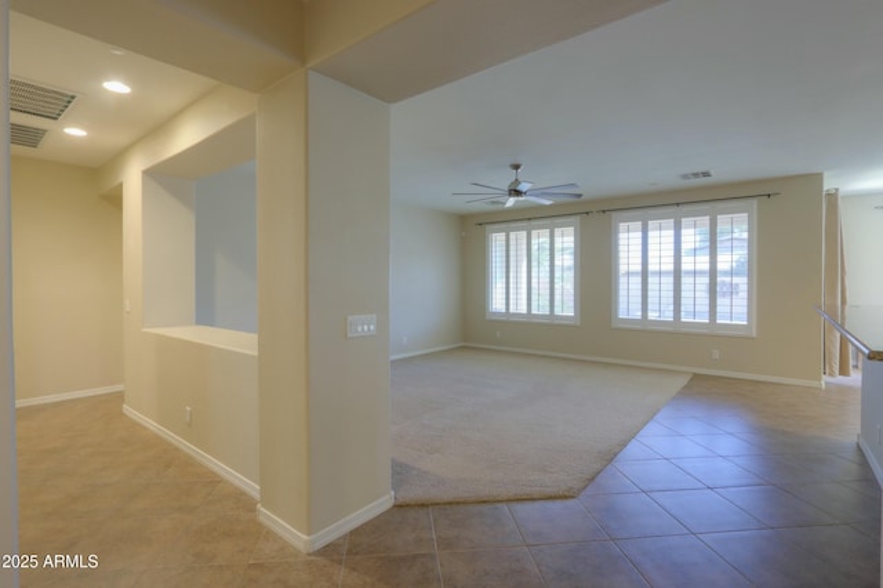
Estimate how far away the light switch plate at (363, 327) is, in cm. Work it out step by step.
Edge pixels: (346, 326), (376, 326)
True size ≈ 16.8 cm
Apparent size = 376 - 346 = 30 px
Focal length ≈ 420 px
Depth = focal length · true size / apparent size = 420 · 16.8 / 30 = 235.2 cm
